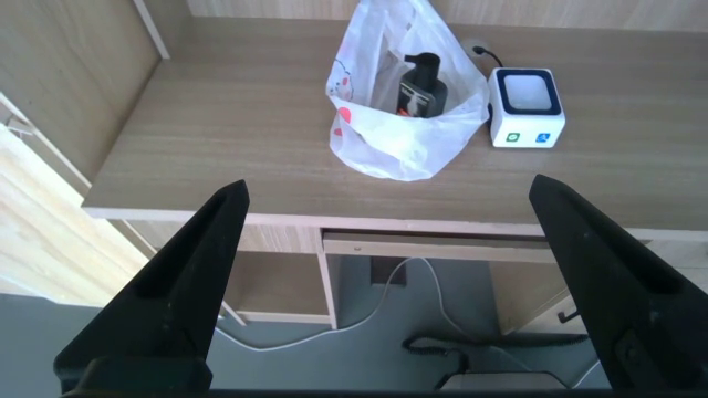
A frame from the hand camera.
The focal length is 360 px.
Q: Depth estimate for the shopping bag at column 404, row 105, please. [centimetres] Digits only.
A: 51.6
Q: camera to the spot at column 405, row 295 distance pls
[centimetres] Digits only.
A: 115.0
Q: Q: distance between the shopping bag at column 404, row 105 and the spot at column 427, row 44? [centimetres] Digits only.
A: 16.5
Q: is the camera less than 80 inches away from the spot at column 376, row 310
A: yes
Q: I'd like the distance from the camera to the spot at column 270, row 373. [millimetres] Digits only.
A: 1030
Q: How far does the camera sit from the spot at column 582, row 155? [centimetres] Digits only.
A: 55.1
